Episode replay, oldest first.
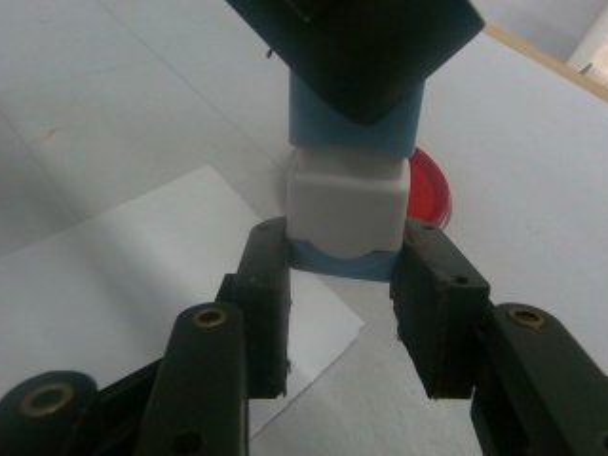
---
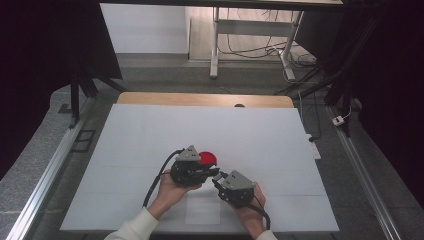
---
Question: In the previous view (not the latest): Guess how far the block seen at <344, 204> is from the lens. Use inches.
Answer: About 3.3 in

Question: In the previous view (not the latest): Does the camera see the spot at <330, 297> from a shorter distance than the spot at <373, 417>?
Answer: No

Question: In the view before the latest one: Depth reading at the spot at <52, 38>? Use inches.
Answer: About 9.4 in

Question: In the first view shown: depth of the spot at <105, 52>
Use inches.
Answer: About 9.4 in

